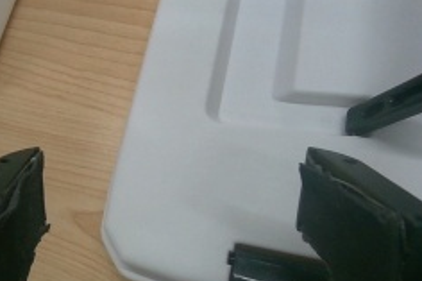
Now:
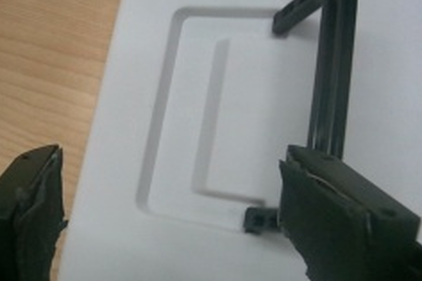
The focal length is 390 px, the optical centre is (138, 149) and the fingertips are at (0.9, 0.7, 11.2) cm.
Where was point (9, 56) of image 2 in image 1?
out of view
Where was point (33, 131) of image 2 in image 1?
[77, 67]
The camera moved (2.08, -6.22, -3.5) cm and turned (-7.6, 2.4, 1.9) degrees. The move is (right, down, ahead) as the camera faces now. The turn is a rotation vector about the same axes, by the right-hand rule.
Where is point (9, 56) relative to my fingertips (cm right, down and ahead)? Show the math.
In image 1: out of view, so can't triangulate
Estimated depth ≈ 26.4 cm
Right of the camera = (x - centre x) · depth / focal length = (9 - 138) · 26.4 / 390 = -8.7 cm
Down from the camera = (y - centre y) · depth / focal length = (56 - 149) · 26.4 / 390 = -6.3 cm
Offset = (right, down, depth) - fingertips = (-8.7, -6.3, 26.4) - (0.9, 0.7, 11.2) = (-9.6, -7.0, 15.2) cm
Is that point where the fingertips would close? no
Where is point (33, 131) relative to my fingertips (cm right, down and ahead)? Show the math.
In image 1: (77, 67)
Lens distortion: small
Without the rotation = (77, 67) rotated by (7.6, -2.4, -1.9) degrees = (54, 13)
Parallax in y = 13 - 131 = -118 px
Pixels from centre = 13 - 149 = -136 px
Depth = (focal length · move down - pixels from centre · move ahead) / parallax = (390 · (-6.22) - (-136) · (-3.5)) / (-118) = (-2425.8 - 476) / (-118) = -2901.8 / (-118) = 24.6 cm
Right of the camera = (x - centre x) · depth / focal length = (33 - 138) · 24.6 / 390 = -6.6 cm
Down from the camera = (y - centre y) · depth / focal length = (131 - 149) · 24.6 / 390 = -1.1 cm
Offset = (right, down, depth) - fingertips = (-6.6, -1.1, 24.6) - (0.9, 0.7, 11.2) = (-7.5, -1.8, 13.4) cm
Is that point where the fingertips would close? no
